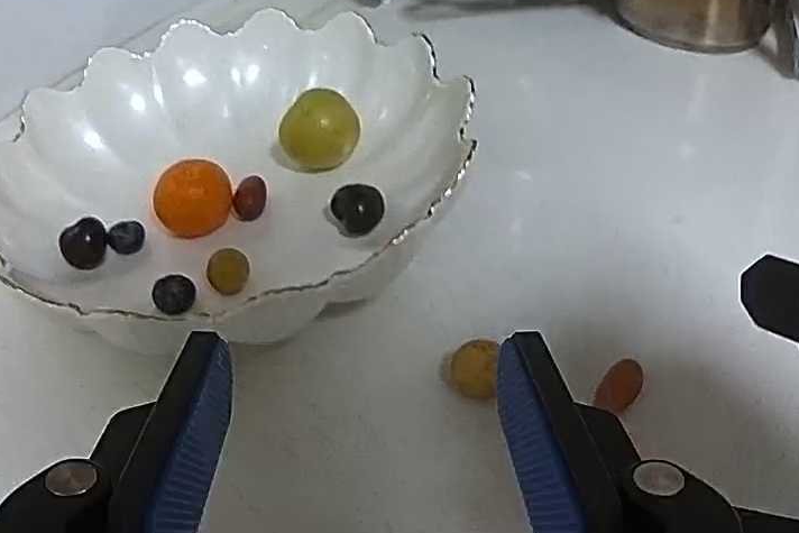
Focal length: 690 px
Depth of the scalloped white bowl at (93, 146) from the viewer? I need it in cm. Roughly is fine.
43cm.

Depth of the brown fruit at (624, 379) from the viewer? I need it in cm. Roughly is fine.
28cm.

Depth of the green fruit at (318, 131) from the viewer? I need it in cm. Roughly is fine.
40cm.

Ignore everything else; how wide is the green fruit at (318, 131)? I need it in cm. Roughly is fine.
About 5cm across.

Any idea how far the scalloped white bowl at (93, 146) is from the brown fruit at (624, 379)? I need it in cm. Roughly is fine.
Roughly 35cm in a straight line.

